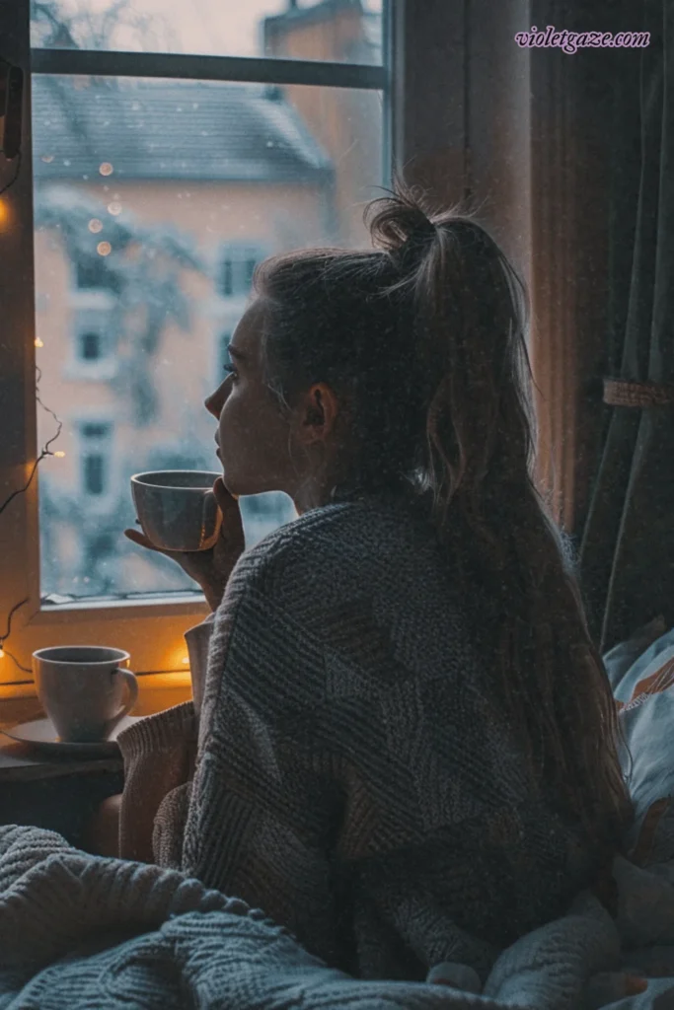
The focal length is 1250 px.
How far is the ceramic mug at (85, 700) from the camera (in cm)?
123.7
